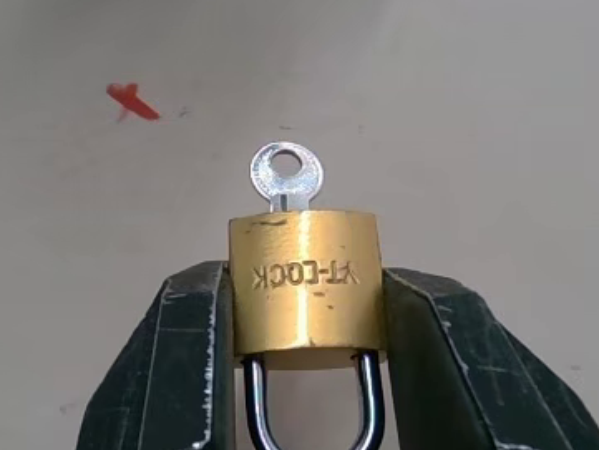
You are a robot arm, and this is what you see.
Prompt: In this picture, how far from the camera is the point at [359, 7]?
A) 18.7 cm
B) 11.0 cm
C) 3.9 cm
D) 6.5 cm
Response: A

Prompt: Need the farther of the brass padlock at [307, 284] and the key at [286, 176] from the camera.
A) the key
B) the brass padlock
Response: A

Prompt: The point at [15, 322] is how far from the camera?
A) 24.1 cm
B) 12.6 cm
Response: B

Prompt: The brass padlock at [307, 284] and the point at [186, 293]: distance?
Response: 1.7 cm.

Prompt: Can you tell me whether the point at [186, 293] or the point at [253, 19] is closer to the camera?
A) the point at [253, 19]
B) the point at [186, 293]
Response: B

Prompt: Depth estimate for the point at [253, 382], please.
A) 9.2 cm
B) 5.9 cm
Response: A

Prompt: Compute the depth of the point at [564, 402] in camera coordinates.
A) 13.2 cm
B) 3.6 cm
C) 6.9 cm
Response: C

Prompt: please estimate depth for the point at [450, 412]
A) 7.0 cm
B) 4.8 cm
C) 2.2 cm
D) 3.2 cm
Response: A

